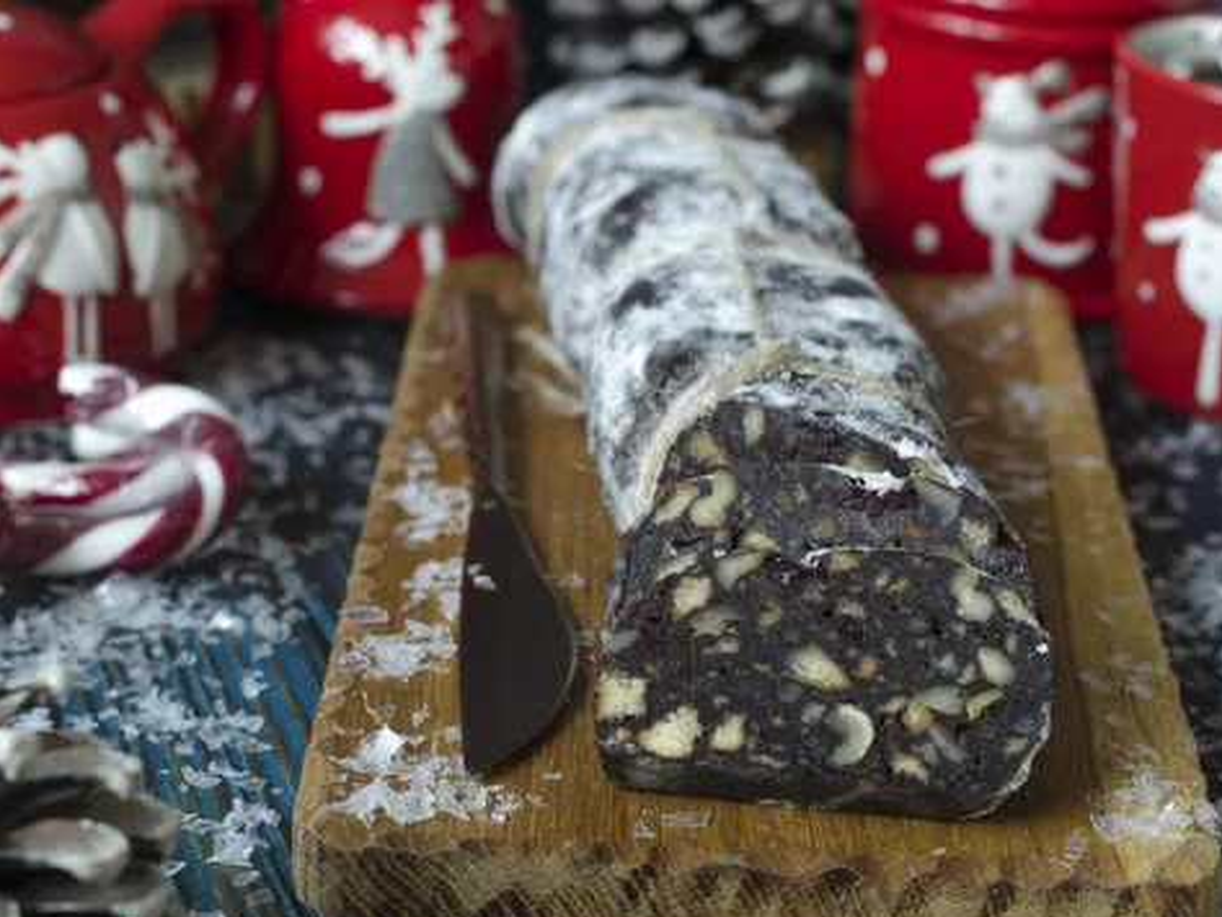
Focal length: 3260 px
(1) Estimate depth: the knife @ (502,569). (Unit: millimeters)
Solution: The camera is 616 millimeters from the knife @ (502,569).
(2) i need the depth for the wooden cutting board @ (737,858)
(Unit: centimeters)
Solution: 52.6 centimeters.
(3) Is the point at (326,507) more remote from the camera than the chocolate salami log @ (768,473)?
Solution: yes
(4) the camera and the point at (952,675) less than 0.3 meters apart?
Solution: no
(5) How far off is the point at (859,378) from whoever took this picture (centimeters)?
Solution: Close to 58.3 centimeters.
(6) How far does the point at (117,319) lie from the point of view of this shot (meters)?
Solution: Around 0.695 meters.
